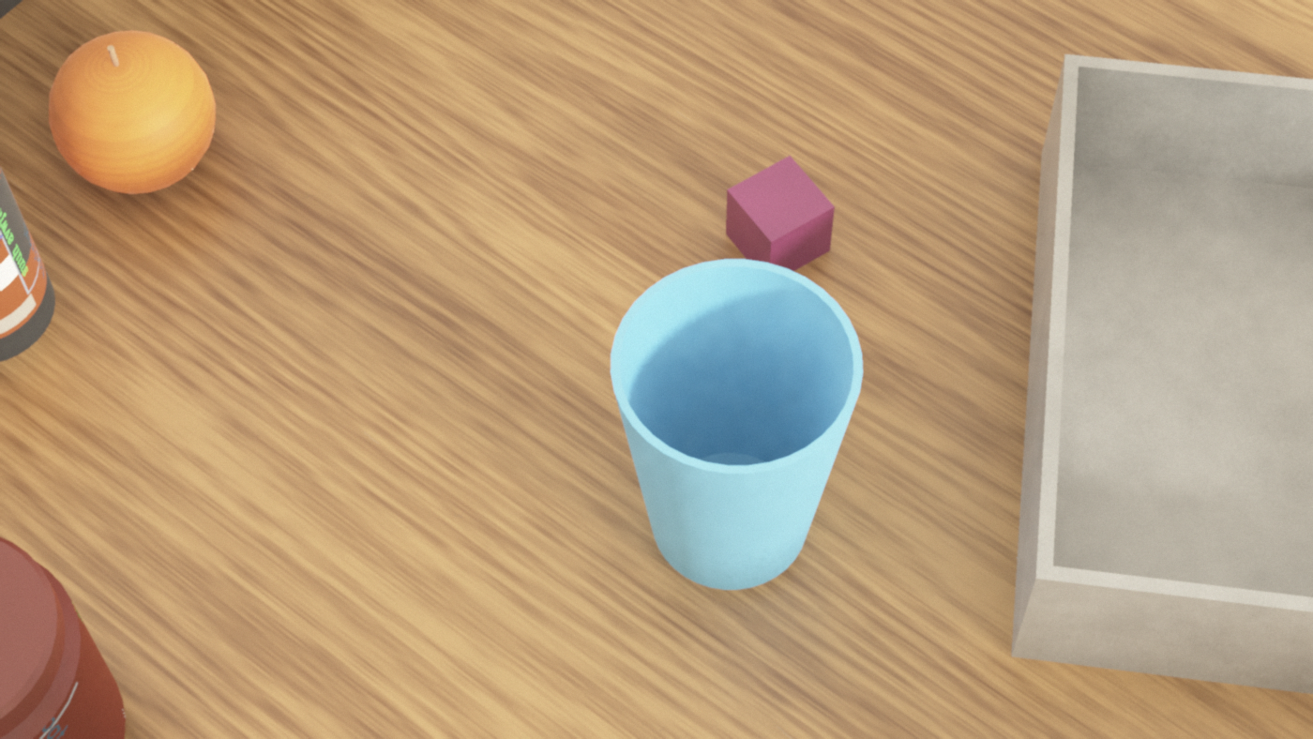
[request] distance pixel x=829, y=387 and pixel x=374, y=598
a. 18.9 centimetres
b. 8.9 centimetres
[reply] a
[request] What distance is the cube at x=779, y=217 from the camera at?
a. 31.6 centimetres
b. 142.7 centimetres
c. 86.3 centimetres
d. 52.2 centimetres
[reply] c
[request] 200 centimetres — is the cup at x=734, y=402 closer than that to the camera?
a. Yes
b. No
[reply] a
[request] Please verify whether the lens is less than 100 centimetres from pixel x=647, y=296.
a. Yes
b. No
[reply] a
